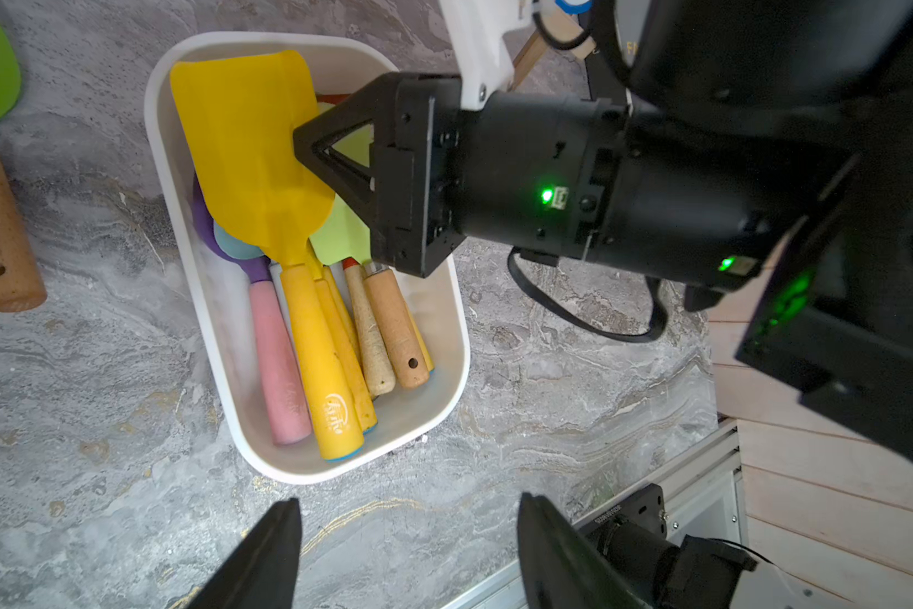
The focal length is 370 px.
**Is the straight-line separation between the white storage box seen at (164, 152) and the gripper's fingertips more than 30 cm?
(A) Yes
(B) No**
(B)

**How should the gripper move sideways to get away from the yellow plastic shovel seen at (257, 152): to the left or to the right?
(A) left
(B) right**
(B)

